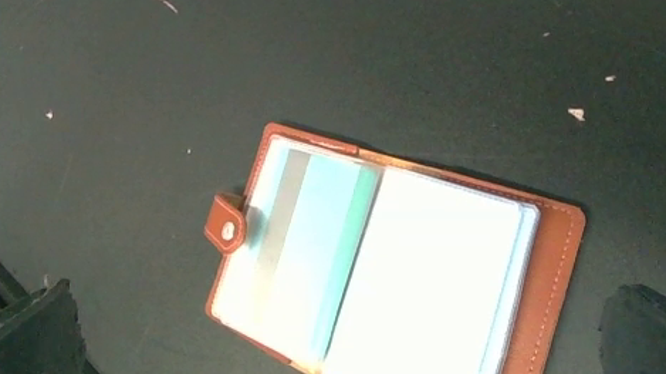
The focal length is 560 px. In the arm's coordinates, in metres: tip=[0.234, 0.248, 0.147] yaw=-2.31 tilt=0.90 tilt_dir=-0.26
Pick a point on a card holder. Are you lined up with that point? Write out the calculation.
Card holder: at (550, 256)
Where the gripper would land if it went straight down: (521, 309)
Offset right in the picture ≈ 0.011 m
Offset up in the picture ≈ 0.019 m
Picture right, in the arm's axes = (cos(yaw), sin(yaw)) = (cos(-2.31), sin(-2.31)) = (-0.674, -0.739)
Picture up, in the arm's axes = (-sin(yaw), cos(yaw)) = (0.739, -0.674)
Move = offset right * picture right + offset up * picture up = 0.011 * (-0.674, -0.739) + 0.019 * (0.739, -0.674) = (0.007, -0.021) m
Goal = tip + move = (0.234, 0.248) + (0.007, -0.021) = (0.241, 0.227) m
Length of the move = sqrt(0.007^2 + (-0.021)^2) = 0.022 m
Lined up (within 0.02 m)? 0.022 >= 0.02, so no
